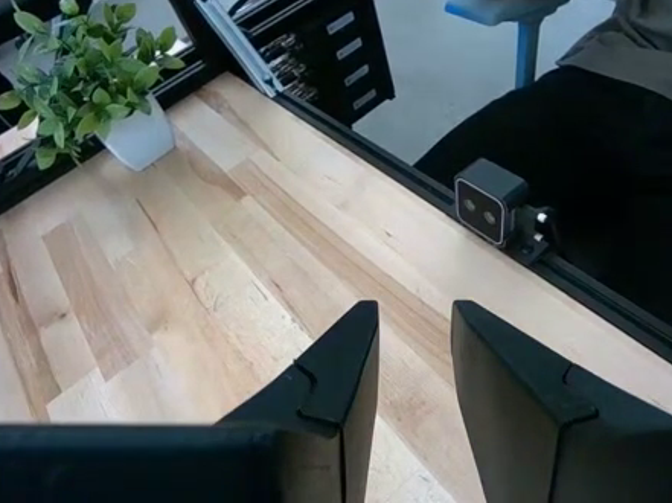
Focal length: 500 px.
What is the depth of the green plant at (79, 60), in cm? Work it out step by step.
True size ≈ 13.9 cm
Endpoints: (2, 110), (131, 27)
Size in pixels = √((131 − 2)² + (110 − 27)²) = 153 px
Distance = focal length × true size / size in pixels = 500 × 13.9 / 153 = 45.4 cm
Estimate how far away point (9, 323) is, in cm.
42.4
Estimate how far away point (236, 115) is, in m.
0.545
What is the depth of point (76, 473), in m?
0.035
